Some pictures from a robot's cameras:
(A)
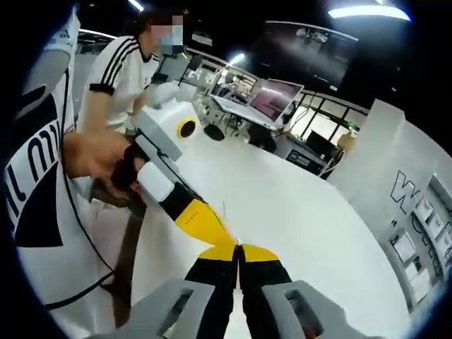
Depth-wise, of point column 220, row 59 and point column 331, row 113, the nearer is point column 331, row 113.
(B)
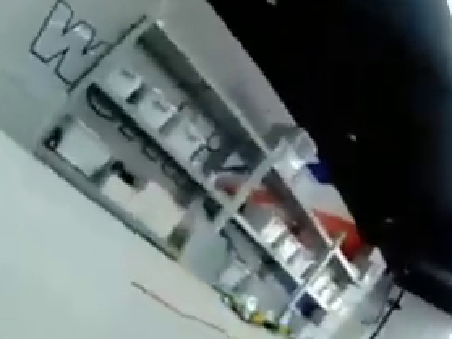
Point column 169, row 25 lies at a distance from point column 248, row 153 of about 1.537 m.
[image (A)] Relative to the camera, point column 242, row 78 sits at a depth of 4.646 m.
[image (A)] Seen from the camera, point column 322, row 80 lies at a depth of 0.453 m.
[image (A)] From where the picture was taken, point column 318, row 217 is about 0.432 m away.
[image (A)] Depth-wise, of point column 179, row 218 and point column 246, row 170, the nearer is point column 179, row 218.
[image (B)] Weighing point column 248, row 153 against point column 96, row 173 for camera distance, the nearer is point column 96, row 173.
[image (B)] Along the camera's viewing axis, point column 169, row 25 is 2.973 m out.
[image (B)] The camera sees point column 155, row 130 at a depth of 2.503 m.
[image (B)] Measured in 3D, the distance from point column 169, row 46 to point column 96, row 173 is 1.159 m.
